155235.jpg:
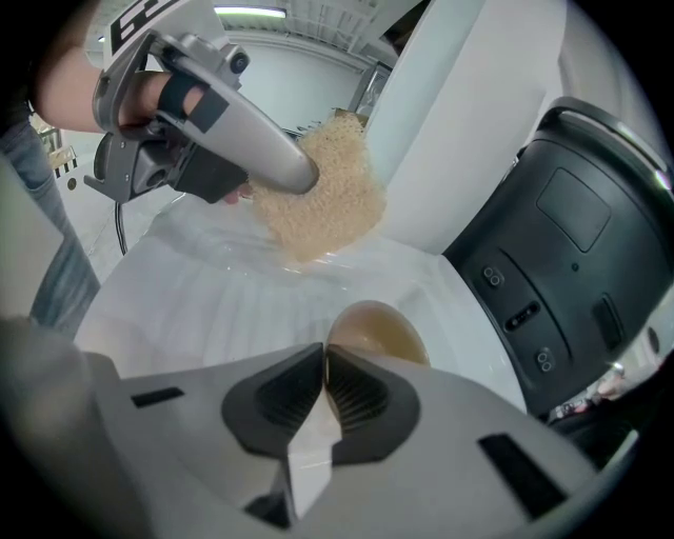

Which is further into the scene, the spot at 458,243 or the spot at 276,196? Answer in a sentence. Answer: That's the spot at 458,243.
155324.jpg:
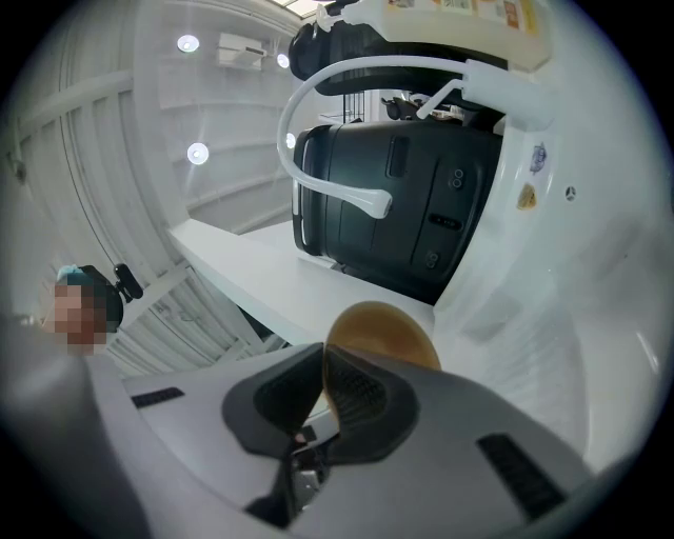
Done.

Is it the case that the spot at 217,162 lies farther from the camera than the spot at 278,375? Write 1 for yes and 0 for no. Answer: 1
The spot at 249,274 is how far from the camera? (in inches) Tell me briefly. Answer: 21.2 inches.
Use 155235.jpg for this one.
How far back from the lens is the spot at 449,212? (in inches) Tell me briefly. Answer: Somewhere near 10.5 inches.
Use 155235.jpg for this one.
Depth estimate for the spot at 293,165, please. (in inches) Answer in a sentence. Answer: That's 3.0 inches.
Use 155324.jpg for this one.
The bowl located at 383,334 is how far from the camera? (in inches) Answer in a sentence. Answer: The bowl located at 383,334 sits about 5.6 inches away.
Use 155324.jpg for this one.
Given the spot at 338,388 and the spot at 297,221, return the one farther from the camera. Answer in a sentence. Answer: That would be the spot at 297,221.
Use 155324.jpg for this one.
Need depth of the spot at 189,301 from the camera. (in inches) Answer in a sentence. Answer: The spot at 189,301 sits about 63.0 inches away.
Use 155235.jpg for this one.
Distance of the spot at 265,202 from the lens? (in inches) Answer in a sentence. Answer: The depth is 3.9 inches.
